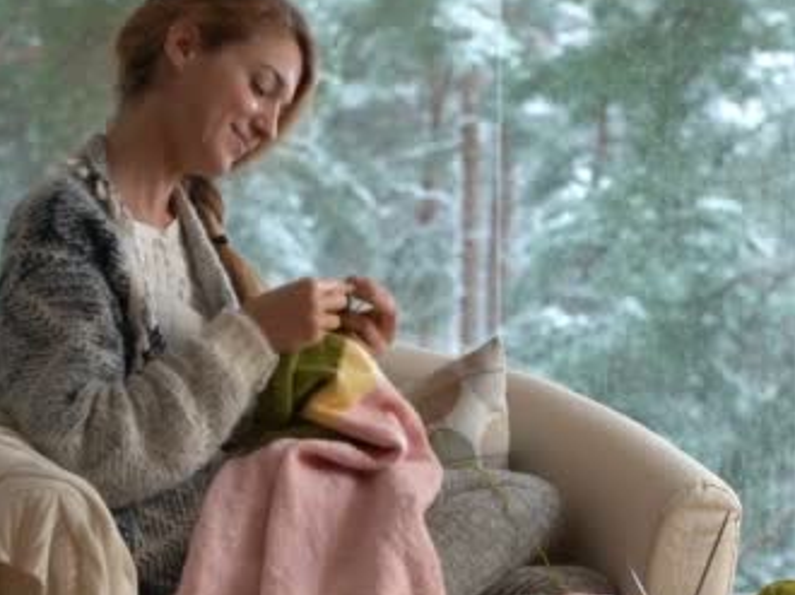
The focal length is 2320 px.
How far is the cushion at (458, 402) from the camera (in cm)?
296.7
